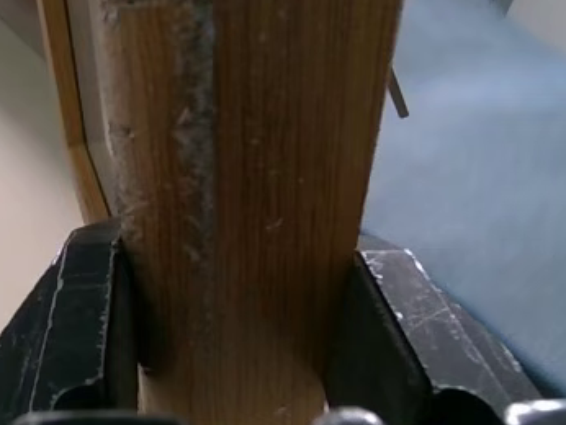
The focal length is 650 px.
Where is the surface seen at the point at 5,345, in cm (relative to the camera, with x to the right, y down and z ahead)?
(-3.1, 1.5, 6.8)

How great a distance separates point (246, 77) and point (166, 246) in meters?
0.023

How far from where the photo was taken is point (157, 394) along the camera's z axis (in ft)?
0.298

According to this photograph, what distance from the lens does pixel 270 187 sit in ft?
0.255

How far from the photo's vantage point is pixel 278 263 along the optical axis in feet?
0.275

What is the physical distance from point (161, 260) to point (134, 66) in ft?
0.080

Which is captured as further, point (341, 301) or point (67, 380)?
point (341, 301)

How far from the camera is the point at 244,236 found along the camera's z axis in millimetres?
80

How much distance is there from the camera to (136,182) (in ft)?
0.251

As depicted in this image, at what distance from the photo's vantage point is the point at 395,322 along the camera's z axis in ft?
0.248

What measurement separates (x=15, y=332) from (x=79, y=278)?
1.2 centimetres

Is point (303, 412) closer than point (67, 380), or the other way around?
point (67, 380)

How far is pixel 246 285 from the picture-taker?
0.084 meters

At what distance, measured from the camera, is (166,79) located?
72mm

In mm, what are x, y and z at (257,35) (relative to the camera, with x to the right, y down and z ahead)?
(-3, -20, 73)

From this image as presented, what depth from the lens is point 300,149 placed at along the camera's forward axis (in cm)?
7.7

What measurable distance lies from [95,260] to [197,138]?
2.4 cm

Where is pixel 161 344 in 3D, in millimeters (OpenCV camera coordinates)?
(-17, 18, 86)

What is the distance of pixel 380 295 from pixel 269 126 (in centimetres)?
2.5

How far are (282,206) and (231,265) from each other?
0.010m
